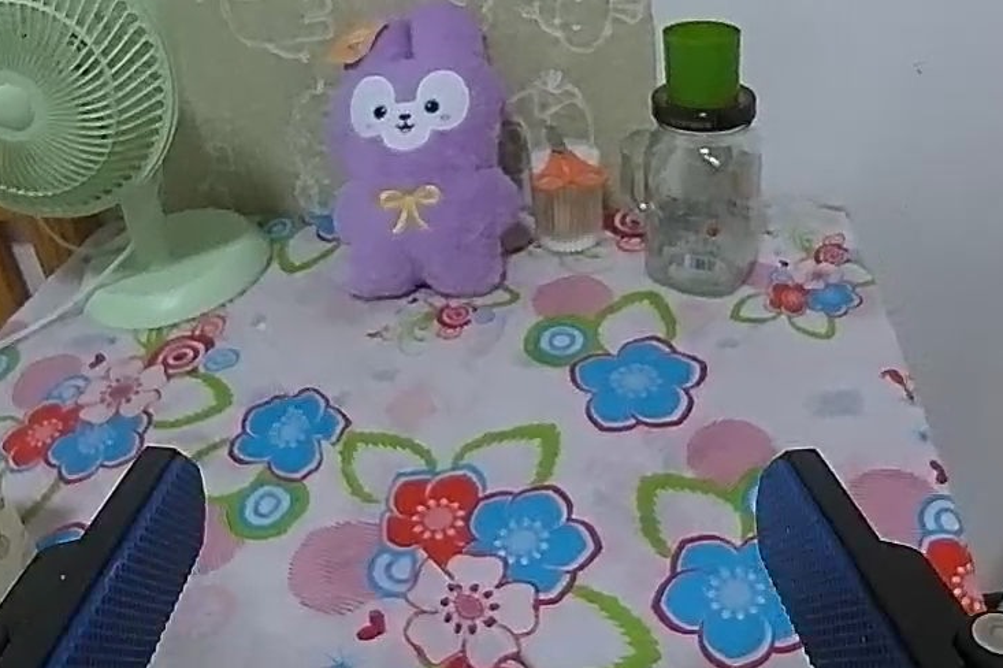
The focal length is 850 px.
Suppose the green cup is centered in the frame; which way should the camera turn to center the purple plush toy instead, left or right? left
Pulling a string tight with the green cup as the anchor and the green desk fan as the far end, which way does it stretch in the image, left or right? left
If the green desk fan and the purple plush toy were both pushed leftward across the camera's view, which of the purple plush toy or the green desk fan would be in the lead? the green desk fan
